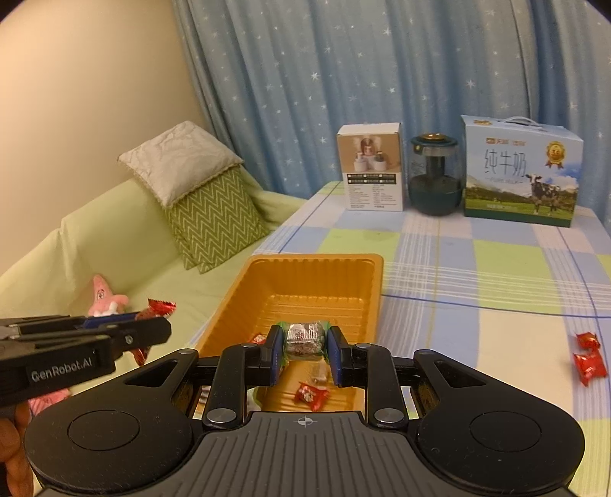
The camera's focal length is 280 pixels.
The surface at (x=97, y=202) has a depth from the camera of 1.00 m.
Weighing the surface at (x=309, y=408) against the surface at (x=130, y=100) for camera distance, the nearer is the surface at (x=309, y=408).
Ranking the surface at (x=334, y=82) and the surface at (x=527, y=362) by depth, the farther comes out as the surface at (x=334, y=82).
